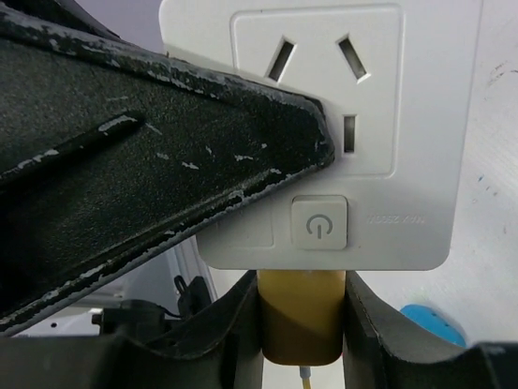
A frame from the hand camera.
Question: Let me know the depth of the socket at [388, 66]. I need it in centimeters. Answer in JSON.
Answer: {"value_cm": 6.8}

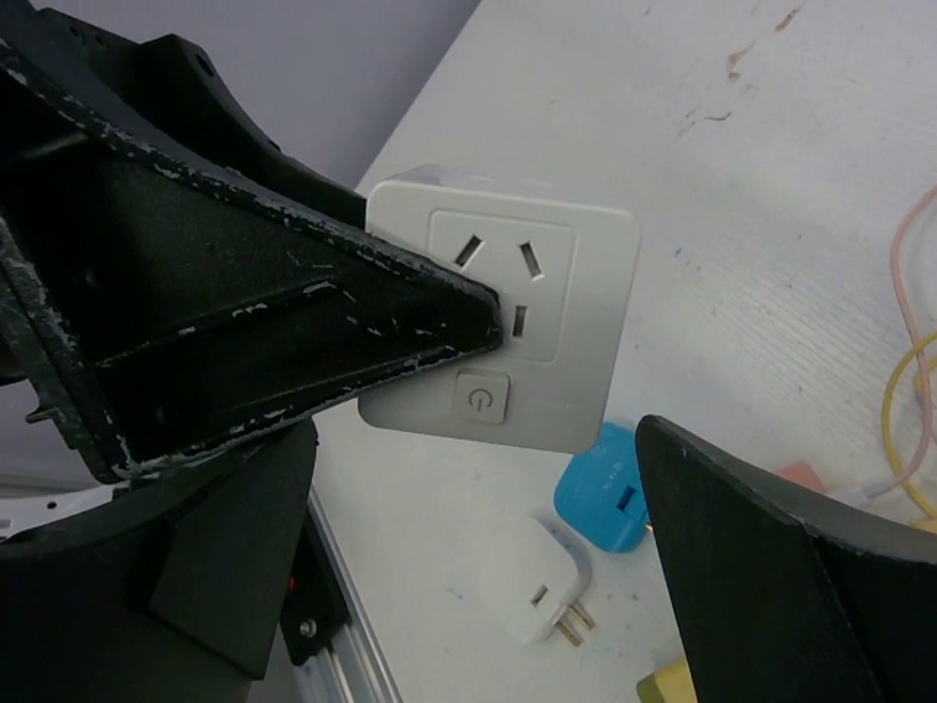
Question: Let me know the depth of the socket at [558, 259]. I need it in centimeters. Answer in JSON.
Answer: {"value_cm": 12.0}

